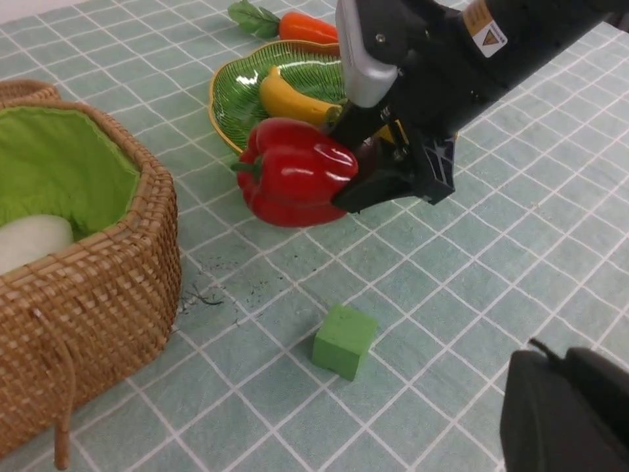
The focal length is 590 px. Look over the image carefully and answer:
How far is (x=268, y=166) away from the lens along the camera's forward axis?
42.4 centimetres

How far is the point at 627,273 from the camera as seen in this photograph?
54.8 cm

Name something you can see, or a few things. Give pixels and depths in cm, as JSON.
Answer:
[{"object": "banana", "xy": [287, 102], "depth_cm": 59.9}]

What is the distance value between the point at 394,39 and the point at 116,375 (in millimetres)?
277

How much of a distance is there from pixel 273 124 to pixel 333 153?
0.055m

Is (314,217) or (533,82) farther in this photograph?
(533,82)

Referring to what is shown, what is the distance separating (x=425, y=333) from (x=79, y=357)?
0.258m

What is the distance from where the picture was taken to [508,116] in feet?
2.328

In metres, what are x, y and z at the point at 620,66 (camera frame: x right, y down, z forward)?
(0.429, -0.238, 0.830)

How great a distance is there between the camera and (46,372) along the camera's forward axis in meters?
0.342

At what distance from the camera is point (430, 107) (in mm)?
377

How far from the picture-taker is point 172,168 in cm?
58.3

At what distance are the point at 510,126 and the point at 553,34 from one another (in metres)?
0.374

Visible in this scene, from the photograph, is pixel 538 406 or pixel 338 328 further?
pixel 338 328

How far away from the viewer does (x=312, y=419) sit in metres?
0.409

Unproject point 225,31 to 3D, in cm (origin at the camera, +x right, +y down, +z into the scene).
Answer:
(-11.9, -27.3, 80.0)

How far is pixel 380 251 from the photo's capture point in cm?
53.5

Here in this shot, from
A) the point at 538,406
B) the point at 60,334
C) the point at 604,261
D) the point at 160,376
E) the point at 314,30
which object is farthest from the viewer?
the point at 314,30
